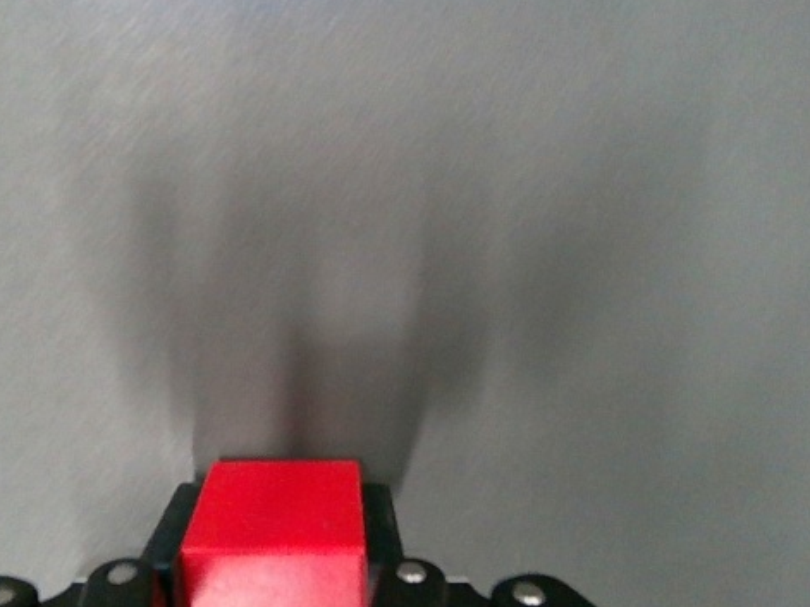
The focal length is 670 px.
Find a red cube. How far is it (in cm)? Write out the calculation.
Position in the image: (276, 568)
Edge pixels: (184, 581), (365, 581)
Span in the image = 365 − 184 = 181 px
Real span ≈ 3.4 cm
Distance = focal length × real span ÷ span in the image = 670 × 3.4 ÷ 181 = 12.6 cm
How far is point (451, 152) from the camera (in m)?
0.148
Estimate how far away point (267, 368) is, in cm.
15.8
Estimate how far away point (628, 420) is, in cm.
16.5
